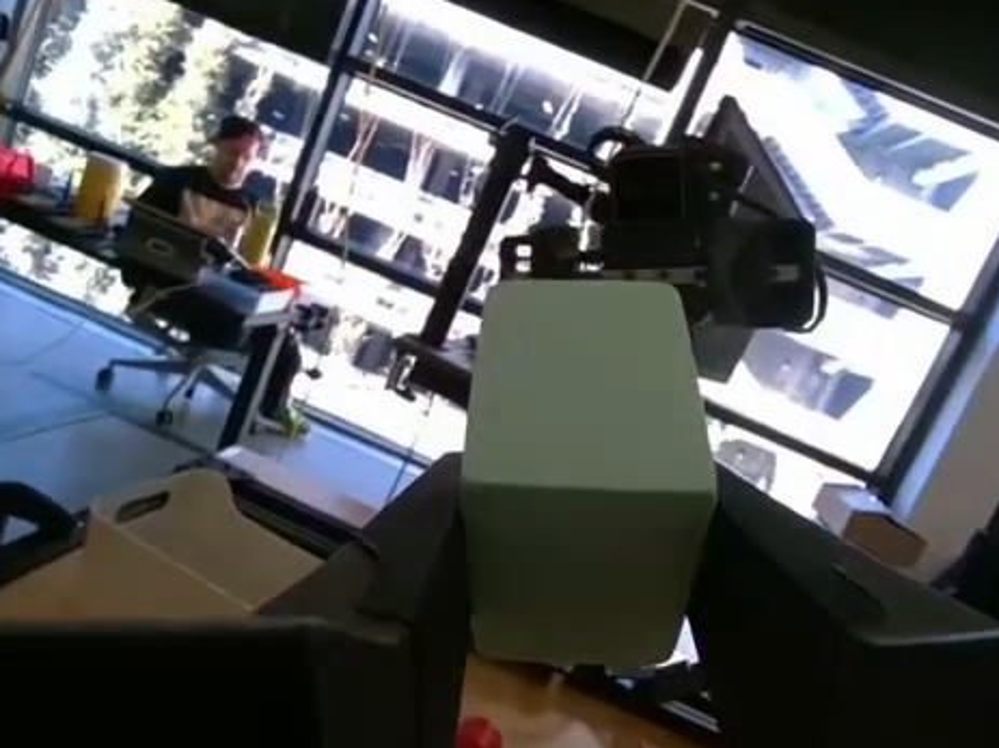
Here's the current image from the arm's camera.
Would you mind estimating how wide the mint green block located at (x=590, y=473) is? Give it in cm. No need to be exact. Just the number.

3

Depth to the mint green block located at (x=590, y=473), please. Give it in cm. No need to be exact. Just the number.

8

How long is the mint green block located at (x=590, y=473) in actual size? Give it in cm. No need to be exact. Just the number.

6

